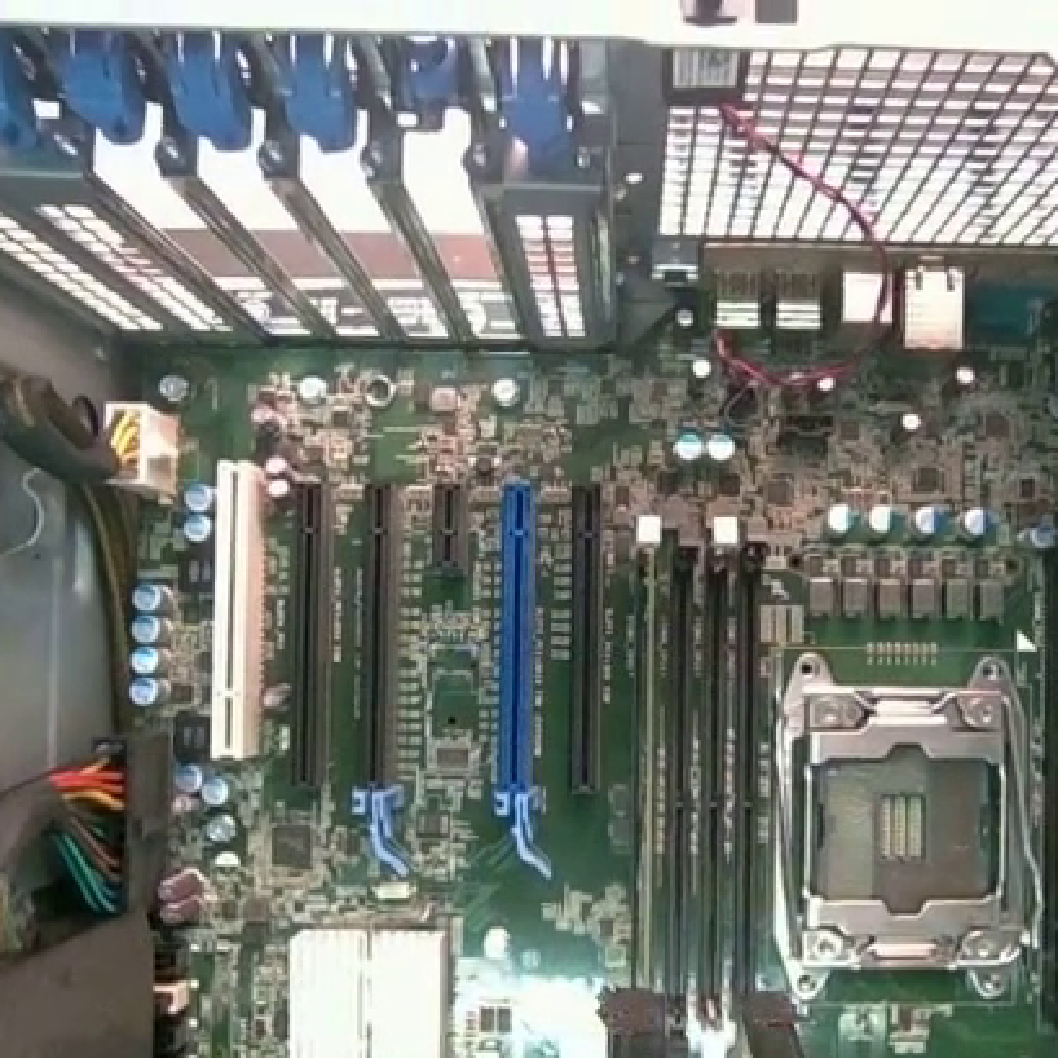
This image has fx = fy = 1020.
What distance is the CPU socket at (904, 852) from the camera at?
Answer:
31 centimeters
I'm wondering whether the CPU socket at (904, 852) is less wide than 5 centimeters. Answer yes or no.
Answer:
no
